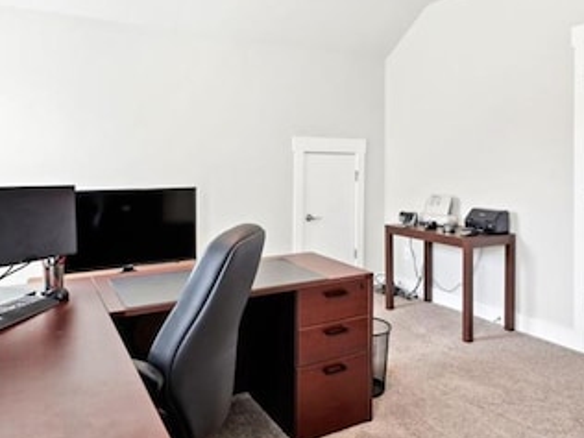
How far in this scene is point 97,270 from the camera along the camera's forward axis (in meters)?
2.49

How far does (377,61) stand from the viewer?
477 centimetres

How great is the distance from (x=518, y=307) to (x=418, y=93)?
203cm

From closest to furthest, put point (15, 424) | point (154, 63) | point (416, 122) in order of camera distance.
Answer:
point (15, 424), point (154, 63), point (416, 122)

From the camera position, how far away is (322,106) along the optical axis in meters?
4.57

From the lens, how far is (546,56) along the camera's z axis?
331 centimetres

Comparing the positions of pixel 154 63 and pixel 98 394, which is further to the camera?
pixel 154 63

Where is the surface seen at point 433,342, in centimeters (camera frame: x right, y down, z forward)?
(97, 83, 347)

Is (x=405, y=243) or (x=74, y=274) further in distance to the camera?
(x=405, y=243)

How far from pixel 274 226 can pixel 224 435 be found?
2263 millimetres

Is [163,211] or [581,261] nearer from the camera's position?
[163,211]

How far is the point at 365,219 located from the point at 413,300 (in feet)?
2.93

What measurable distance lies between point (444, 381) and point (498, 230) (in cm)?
133

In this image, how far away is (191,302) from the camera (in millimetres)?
1578

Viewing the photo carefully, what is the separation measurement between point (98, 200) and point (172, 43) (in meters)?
1.92

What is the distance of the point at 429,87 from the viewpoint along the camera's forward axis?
433 centimetres

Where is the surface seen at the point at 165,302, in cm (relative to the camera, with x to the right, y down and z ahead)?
(-48, 31, 196)

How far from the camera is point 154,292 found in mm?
2091

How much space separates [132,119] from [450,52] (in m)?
2.67

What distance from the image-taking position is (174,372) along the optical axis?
1581mm

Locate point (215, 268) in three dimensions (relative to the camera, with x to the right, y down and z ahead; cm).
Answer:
(-23, 14, 154)

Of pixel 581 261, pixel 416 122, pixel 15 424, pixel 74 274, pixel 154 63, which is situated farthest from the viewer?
pixel 416 122

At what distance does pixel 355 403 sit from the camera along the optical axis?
7.96 feet
